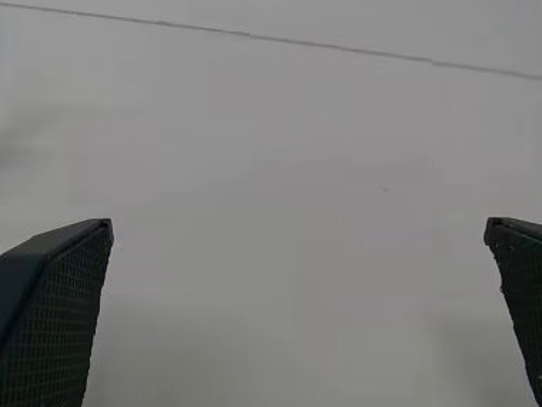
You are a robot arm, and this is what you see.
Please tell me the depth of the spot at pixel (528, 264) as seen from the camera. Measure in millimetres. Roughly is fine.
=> 92 mm.
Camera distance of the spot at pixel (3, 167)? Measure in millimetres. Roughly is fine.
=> I'd say 171 mm.
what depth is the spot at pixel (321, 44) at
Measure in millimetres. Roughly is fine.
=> Looks like 276 mm.
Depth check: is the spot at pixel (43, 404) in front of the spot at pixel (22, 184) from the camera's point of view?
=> yes
